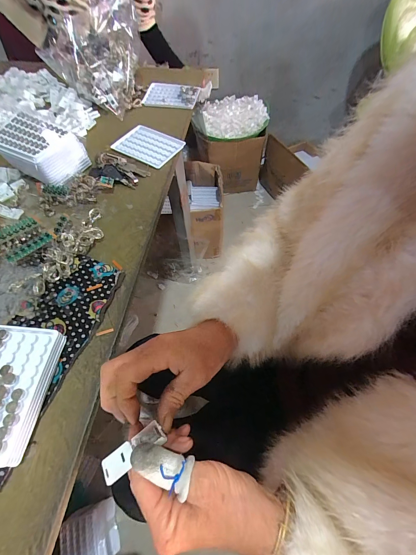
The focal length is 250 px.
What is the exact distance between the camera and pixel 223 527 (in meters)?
0.188

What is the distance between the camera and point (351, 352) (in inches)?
9.11

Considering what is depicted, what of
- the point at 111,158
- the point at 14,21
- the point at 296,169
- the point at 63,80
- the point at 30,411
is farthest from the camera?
the point at 296,169

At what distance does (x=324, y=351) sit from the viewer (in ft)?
0.848

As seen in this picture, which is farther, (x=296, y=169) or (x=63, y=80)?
(x=296, y=169)

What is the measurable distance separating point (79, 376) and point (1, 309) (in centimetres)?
15.2

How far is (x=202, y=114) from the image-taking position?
117.7cm

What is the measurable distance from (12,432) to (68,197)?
1.128ft

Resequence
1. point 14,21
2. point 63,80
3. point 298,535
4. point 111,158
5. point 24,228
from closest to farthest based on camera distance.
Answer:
point 298,535 < point 24,228 < point 111,158 < point 63,80 < point 14,21

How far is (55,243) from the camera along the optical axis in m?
0.396

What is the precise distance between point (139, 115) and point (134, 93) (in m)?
0.050

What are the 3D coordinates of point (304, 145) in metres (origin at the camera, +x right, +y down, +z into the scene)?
(0.526, -0.720, 1.389)

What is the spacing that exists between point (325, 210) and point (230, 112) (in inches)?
48.36

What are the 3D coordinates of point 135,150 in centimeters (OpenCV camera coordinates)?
(-14.7, -25.7, 51.6)

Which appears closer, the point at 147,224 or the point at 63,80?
the point at 147,224

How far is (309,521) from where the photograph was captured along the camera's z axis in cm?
19.1

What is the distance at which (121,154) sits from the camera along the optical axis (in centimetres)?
50.8

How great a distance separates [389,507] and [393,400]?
6.5 centimetres

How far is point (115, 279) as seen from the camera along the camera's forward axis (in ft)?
1.186

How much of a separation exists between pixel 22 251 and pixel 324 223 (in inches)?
15.81

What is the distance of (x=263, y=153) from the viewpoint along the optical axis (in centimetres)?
126.9

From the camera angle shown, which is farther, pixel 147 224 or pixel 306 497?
pixel 147 224

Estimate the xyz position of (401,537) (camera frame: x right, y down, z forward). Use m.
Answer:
(0.111, 0.149, 0.146)
